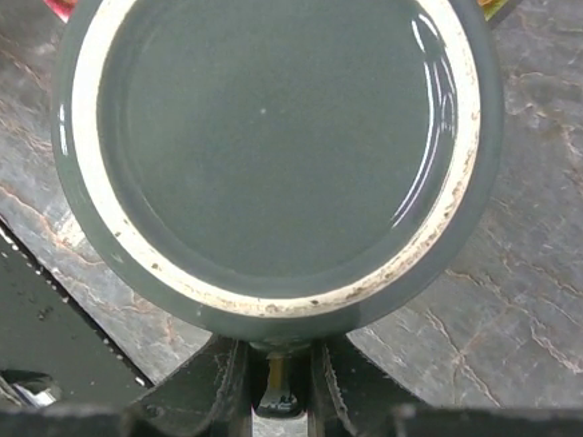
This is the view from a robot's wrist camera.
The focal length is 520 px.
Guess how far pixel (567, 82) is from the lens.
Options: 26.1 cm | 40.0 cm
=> 26.1 cm
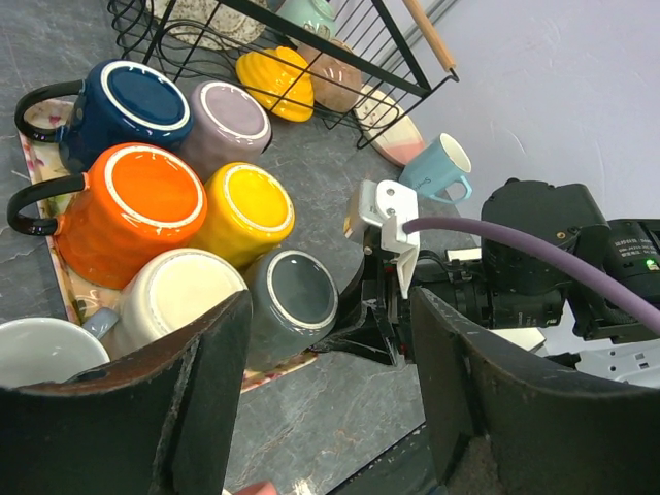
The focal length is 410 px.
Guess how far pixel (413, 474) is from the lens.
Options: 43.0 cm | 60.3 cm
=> 43.0 cm
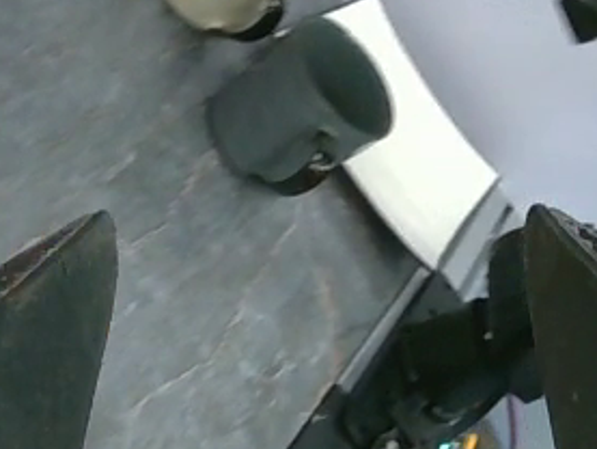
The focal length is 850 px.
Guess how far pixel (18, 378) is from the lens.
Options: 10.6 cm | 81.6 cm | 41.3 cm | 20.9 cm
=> 10.6 cm
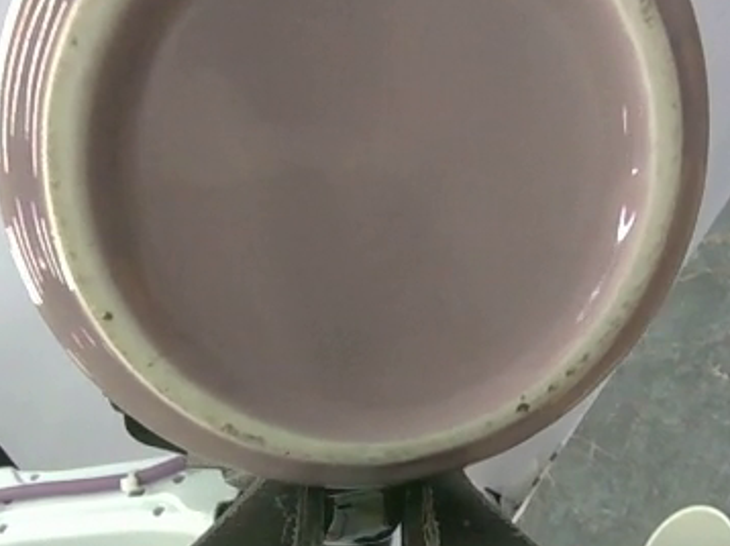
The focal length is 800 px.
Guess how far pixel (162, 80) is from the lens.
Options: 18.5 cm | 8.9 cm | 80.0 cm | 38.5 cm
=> 8.9 cm
